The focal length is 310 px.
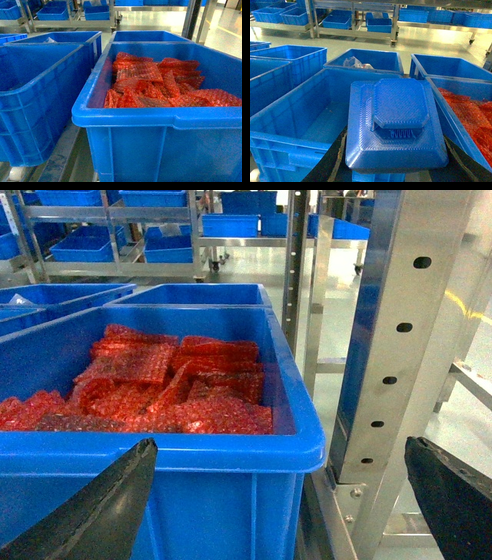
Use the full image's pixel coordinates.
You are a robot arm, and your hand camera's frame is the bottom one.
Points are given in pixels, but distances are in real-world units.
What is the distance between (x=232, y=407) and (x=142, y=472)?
0.846 ft

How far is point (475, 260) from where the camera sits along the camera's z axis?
22.8 cm

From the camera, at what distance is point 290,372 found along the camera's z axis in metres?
0.264

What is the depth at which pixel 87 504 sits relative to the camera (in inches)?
2.75

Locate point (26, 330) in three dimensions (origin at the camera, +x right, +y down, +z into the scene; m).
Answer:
(-0.304, -0.069, 0.419)

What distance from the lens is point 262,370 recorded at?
536 mm

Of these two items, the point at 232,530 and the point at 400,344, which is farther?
the point at 400,344

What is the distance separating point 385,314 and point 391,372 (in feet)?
0.182

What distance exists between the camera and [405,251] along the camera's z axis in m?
0.213

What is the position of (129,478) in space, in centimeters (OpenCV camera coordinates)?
(-3.1, 2.5, 8.0)

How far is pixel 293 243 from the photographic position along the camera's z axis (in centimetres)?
83.6

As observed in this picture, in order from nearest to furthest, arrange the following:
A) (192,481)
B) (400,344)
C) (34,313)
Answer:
(192,481), (400,344), (34,313)

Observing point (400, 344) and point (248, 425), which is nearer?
point (400, 344)

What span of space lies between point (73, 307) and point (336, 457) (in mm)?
645

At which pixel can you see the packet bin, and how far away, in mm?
(192, 449), 171 mm

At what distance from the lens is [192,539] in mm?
212

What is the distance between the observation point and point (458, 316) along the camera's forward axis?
0.252 m

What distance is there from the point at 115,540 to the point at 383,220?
0.247 m
